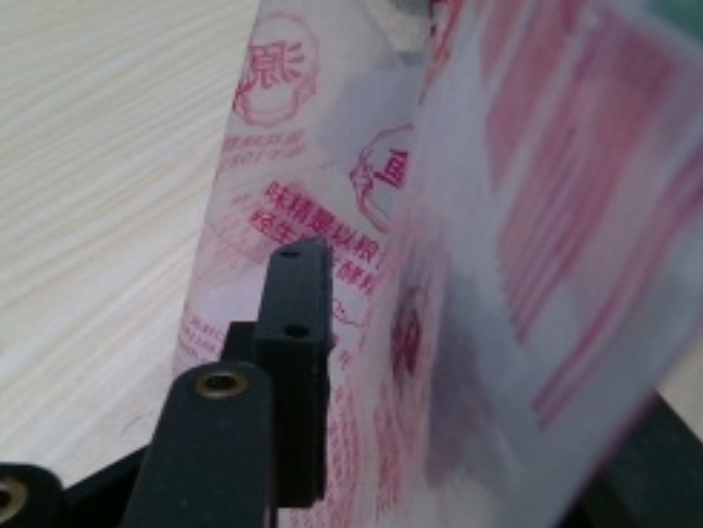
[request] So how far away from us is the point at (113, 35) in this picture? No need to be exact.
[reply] About 15in.
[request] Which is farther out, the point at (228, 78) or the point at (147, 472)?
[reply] The point at (228, 78).
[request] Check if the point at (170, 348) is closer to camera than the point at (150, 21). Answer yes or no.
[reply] Yes.
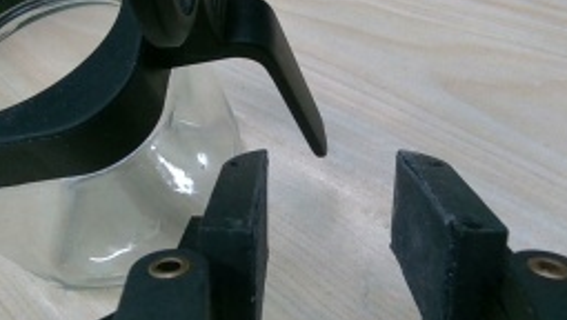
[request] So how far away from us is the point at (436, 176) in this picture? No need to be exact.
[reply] About 4in.
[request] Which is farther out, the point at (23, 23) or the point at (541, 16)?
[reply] The point at (541, 16).
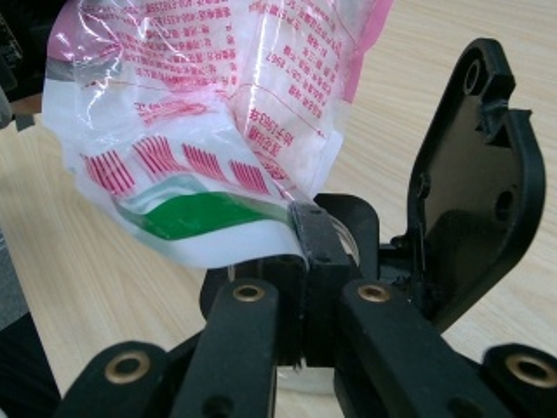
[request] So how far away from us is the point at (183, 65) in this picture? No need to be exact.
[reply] About 5in.
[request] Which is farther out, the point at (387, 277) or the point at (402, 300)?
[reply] The point at (387, 277).
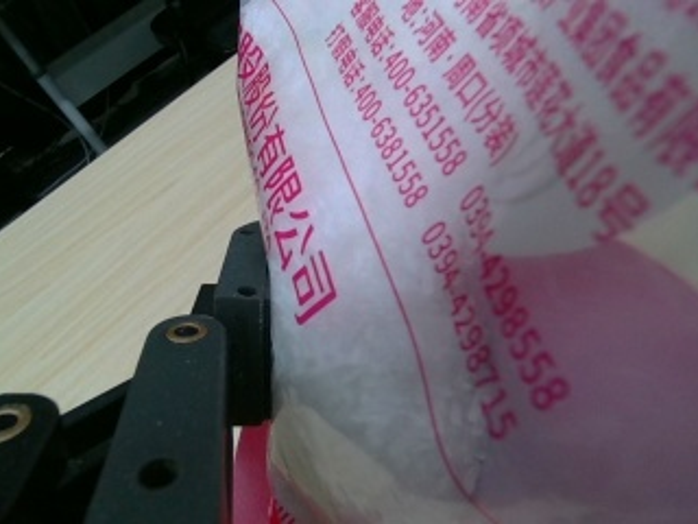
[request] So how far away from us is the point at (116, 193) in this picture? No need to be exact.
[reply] About 14in.
